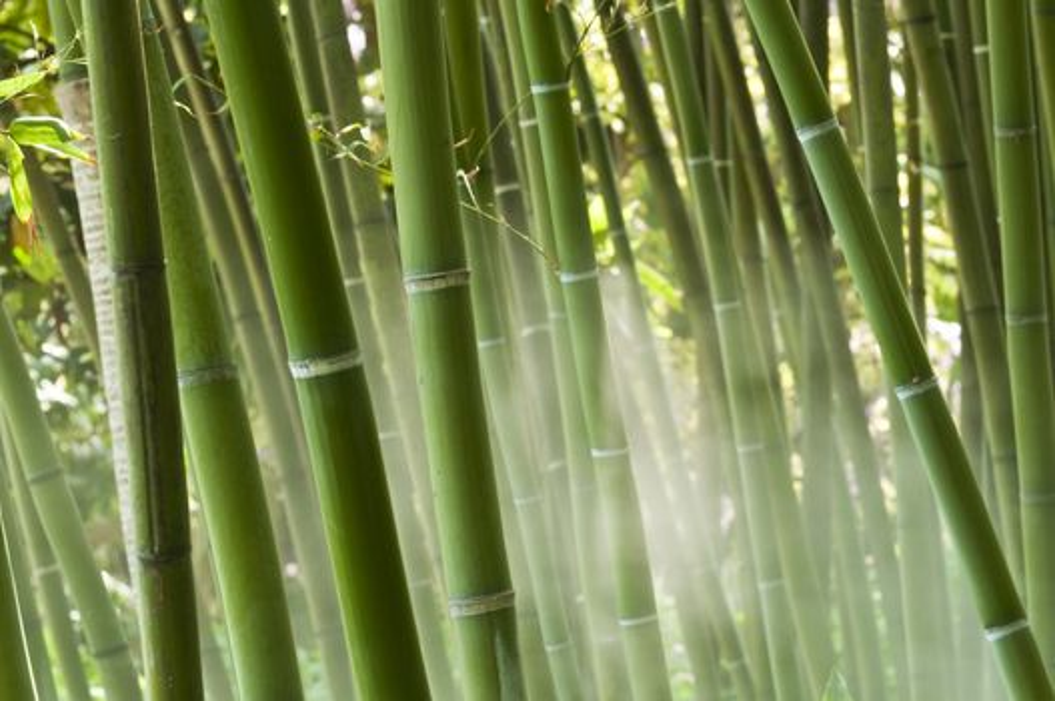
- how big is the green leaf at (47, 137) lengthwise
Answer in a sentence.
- Measured end to end, the green leaf at (47, 137) is approximately 11 cm.
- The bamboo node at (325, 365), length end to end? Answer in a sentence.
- The physical length of the bamboo node at (325, 365) comes to roughly 8 cm.
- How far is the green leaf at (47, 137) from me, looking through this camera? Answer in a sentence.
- From where the picture was taken, the green leaf at (47, 137) is about 312 cm away.
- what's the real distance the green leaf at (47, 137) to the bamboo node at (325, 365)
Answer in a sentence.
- As the crow flies, the green leaf at (47, 137) to the bamboo node at (325, 365) is 53 cm.
